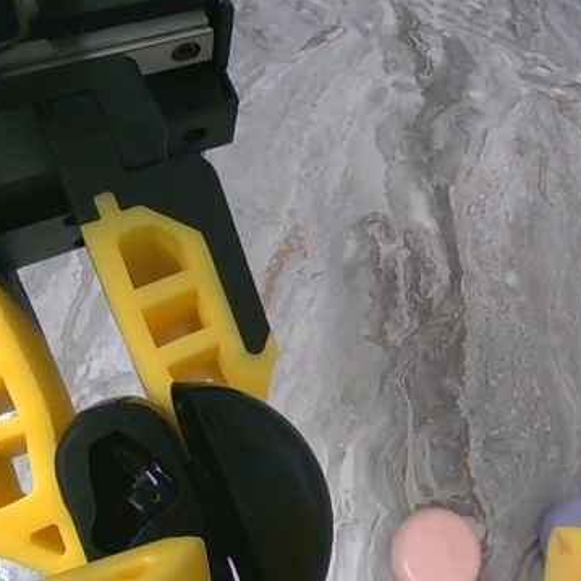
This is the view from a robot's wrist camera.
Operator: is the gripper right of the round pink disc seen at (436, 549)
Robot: No.
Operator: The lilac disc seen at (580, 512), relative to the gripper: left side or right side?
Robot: Should be right.
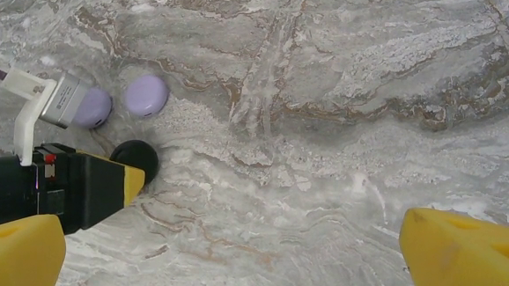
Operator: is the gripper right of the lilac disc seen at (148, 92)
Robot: Yes.
